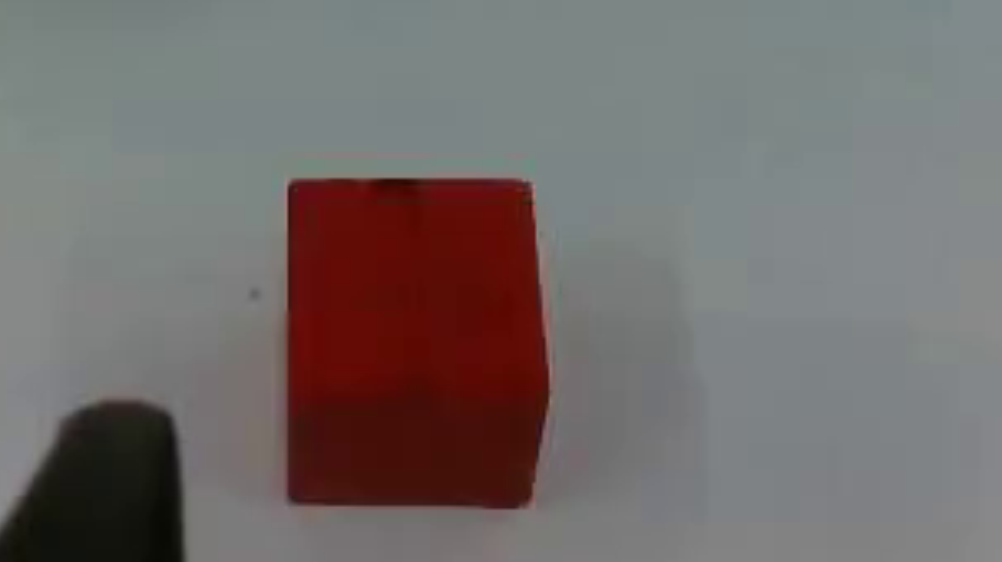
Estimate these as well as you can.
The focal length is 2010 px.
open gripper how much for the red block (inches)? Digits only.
1.9
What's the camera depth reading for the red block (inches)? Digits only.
14.9
